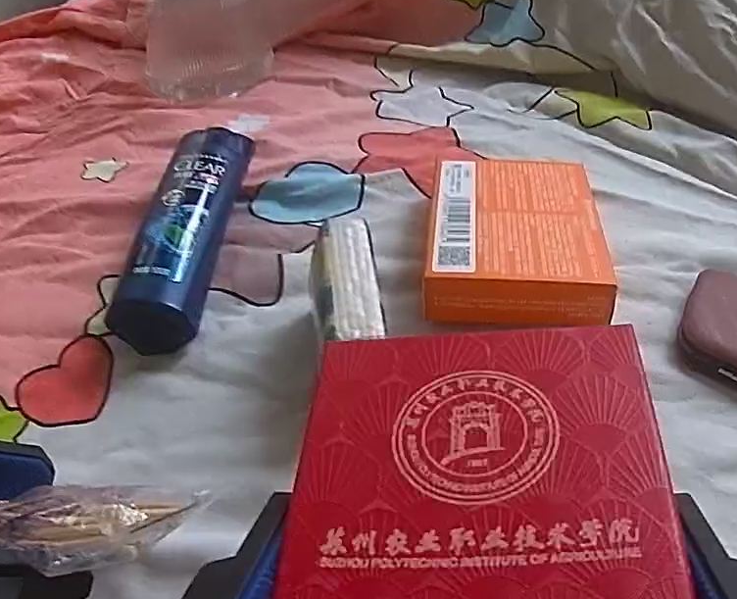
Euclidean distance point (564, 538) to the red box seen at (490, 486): 1.6 centimeters
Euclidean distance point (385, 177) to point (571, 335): 21.2 centimeters
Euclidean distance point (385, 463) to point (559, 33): 38.5 centimeters
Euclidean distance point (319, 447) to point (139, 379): 14.7 centimeters
